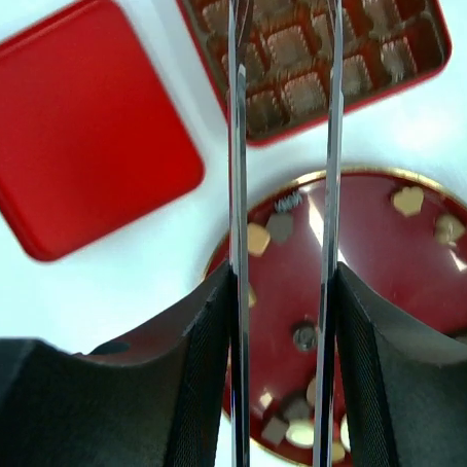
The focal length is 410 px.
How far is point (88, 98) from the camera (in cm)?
35.9
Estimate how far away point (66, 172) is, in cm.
36.8
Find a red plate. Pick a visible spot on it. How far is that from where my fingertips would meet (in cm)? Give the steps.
Where the fingertips would meet: pixel (282, 272), depth ≈ 14.9 cm
Red plate: pixel (77, 143), depth ≈ 36.5 cm
Ahead = object depth - fingertip depth = 36.5 - 14.9 = 21.6 cm
Right of the fingertips ≈ -19.2 cm
Down from the fingertips ≈ -9.0 cm
Straight-line distance = sqrt(ahead^2 + right^2 + down^2) = sqrt(21.6^2 + (-19.2)^2 + (-9.0)^2) = 30.3 cm
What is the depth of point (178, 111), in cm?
36.5
